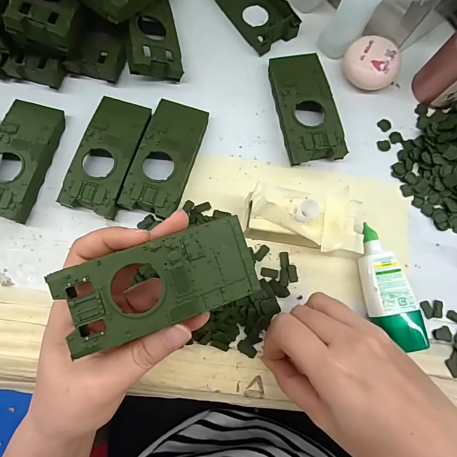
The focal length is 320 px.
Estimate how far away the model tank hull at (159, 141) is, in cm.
27.7
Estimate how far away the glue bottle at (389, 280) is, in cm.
25.4
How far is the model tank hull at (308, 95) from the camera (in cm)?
28.9
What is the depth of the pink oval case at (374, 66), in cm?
29.7
